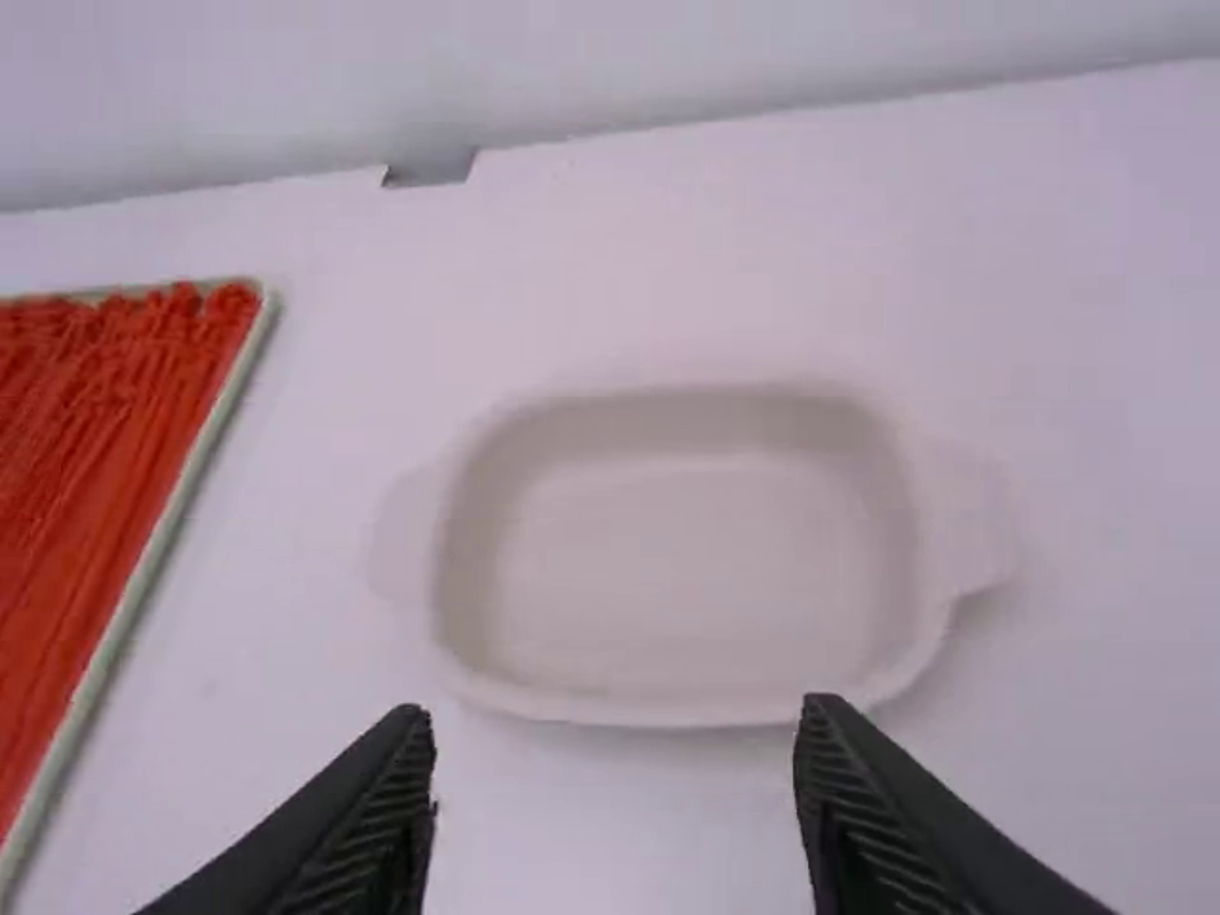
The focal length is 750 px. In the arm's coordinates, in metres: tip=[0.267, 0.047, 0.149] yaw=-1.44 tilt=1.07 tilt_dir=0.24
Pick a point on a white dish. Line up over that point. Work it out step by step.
White dish: at (662, 557)
Spot straight below the gripper: (727, 890)
Gap right in the picture ~ -0.017 m
Gap up in the picture ~ 0.124 m
Picture right, in the arm's axes = (cos(yaw), sin(yaw)) = (cos(-1.44), sin(-1.44)) = (0.130, -0.991)
Picture up, in the arm's axes = (-sin(yaw), cos(yaw)) = (0.991, 0.130)
Move = gap right * picture right + gap up * picture up = -0.017 * (0.130, -0.991) + 0.124 * (0.991, 0.130) = (0.121, 0.033) m
New position = tip + move = (0.267, 0.047) + (0.121, 0.033) = (0.388, 0.080) m
Length of the move = sqrt(0.121**2 + 0.033**2) = 0.125 m
Lined up to begin with (within 0.02 m)? 0.125 >= 0.02, so no
